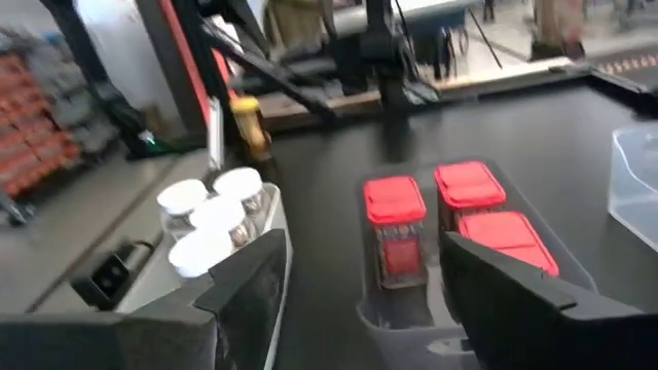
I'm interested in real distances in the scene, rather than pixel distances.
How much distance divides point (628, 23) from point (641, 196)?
14.342ft

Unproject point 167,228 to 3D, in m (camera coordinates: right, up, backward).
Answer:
(-0.172, -0.041, -0.344)

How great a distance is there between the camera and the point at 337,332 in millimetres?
301

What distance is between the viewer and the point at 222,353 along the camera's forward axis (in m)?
0.062

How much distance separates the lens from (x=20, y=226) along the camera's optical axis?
63.0cm

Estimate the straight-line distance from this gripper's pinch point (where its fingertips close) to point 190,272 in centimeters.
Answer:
17.7

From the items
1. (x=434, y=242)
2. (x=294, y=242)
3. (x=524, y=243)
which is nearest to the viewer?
(x=524, y=243)

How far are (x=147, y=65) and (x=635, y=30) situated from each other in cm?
478.3

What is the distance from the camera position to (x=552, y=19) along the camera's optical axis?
10.058ft

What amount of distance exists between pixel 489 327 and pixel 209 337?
0.209 feet

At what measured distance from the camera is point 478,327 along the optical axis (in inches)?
3.35

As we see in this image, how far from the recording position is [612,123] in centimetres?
51.6

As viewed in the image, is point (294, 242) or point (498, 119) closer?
point (294, 242)

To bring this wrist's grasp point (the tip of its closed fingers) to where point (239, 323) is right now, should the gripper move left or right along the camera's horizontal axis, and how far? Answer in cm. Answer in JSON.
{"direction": "left", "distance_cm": 3.0}

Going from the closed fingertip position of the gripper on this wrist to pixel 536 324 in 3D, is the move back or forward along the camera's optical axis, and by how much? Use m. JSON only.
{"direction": "back", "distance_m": 0.045}

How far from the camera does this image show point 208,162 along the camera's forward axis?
2.339 feet

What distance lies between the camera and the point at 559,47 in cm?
313.3

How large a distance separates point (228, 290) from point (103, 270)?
1.275 ft

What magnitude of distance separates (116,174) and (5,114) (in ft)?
11.107

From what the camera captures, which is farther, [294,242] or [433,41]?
[433,41]

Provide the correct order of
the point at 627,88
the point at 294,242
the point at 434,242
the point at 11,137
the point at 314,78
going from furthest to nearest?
the point at 11,137 → the point at 314,78 → the point at 627,88 → the point at 294,242 → the point at 434,242

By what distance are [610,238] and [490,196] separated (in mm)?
156

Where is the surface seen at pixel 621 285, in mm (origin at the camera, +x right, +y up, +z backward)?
(247, -83, -284)

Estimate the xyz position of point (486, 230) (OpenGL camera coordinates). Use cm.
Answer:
(11.1, -3.1, -24.1)

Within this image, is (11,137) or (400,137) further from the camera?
(11,137)

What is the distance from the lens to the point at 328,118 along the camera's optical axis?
0.762 m

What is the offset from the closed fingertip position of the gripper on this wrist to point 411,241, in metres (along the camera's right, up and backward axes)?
(0.058, -0.027, -0.184)
